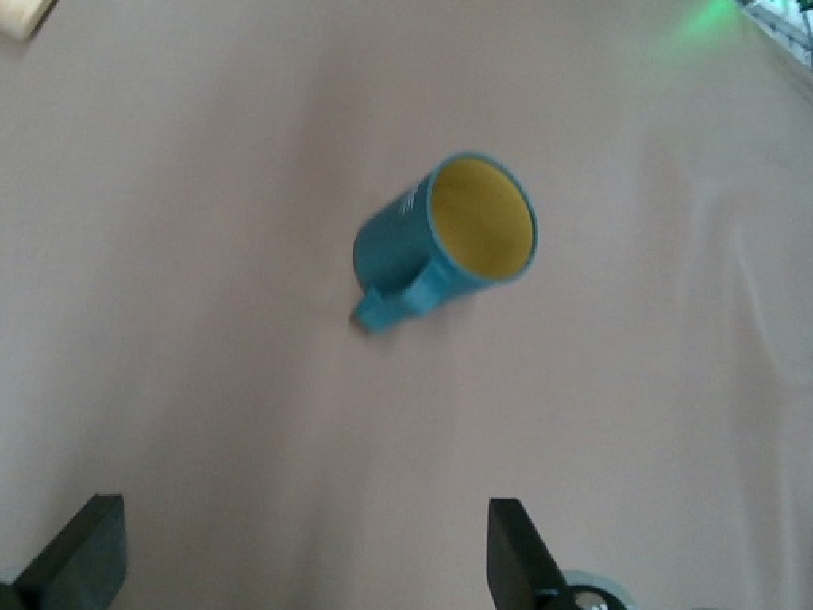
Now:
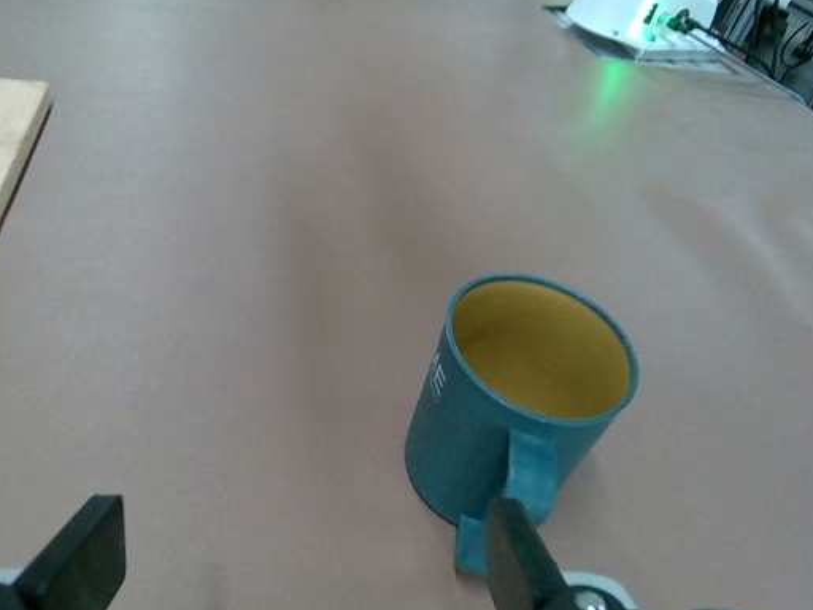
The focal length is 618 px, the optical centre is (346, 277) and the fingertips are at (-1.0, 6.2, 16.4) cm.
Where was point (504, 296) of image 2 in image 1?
[481, 172]
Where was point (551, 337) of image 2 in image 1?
[494, 214]
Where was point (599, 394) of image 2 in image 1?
[497, 265]
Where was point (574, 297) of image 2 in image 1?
[523, 196]
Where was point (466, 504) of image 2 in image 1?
[377, 281]
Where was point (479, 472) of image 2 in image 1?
[398, 270]
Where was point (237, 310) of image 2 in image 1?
[293, 63]
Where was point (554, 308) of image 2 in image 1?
[507, 196]
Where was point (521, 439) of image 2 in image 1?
[434, 266]
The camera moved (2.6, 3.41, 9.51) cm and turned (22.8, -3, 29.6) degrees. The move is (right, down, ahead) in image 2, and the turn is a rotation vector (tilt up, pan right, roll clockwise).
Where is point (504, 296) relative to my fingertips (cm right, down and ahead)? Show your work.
In image 1: (481, 172)
Lens distortion: small
Corrected for the turn = (481, 172) rotated by (-22.8, 3, -29.6) degrees = (506, 348)
Disparity in y = 348 - 296 = 52 px
Pixels from centre = 348 - 277 = 71 px
Depth = (focal length × move down - pixels from centre × move ahead) / disparity = (618 × 3.41 - 71 × 9.51) / 52 = (2107.38 - 675.21) / 52 = 1432.17 / 52 = 27.5 cm
Right of the camera = (x - centre x) × depth / focal length = (504 - 346) × 27.5 / 618 = 7.0 cm
Down from the camera = (y - centre y) × depth / focal length = (296 - 277) × 27.5 / 618 = 0.8 cm
Offset = (right, down, depth) - fingertips = (7.0, 0.8, 27.5) - (-1.0, 6.2, 16.4) = (8.0, -5.4, 11.1) cm
If I closed now, would that point be between the fingertips? no
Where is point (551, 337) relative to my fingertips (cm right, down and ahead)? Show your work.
In image 1: (494, 214)
Lens distortion: small
Corrected for the turn = (494, 214) rotated by (-22.8, 3, -29.6) degrees = (542, 378)
Disparity in y = 378 - 337 = 41 px
Pixels from centre = 378 - 277 = 101 px
Depth = (focal length × move down - pixels from centre × move ahead) / disparity = (618 × 3.41 - 101 × 9.51) / 41 = (2107.38 - 960.51) / 41 = 1146.87 / 41 = 28.0 cm
Right of the camera = (x - centre x) × depth / focal length = (551 - 346) × 28.0 / 618 = 9.3 cm
Down from the camera = (y - centre y) × depth / focal length = (337 - 277) × 28.0 / 618 = 2.7 cm
Offset = (right, down, depth) - fingertips = (9.3, 2.7, 28.0) - (-1.0, 6.2, 16.4) = (10.3, -3.5, 11.6) cm
If I closed now, would that point be between the fingertips? no
